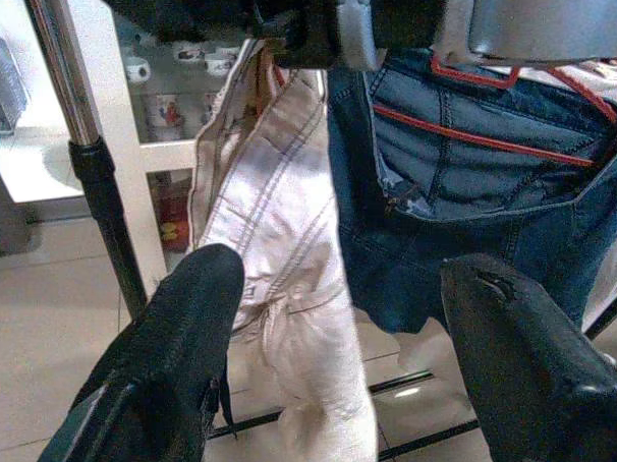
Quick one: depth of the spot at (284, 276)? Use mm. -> approx. 328 millimeters
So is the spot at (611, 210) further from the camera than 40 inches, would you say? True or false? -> false
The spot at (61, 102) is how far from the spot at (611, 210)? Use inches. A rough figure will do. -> approx. 19 inches
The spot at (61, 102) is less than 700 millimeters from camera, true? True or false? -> true
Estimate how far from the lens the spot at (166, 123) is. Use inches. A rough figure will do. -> approx. 37 inches
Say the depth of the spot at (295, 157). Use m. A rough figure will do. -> approx. 0.28 meters
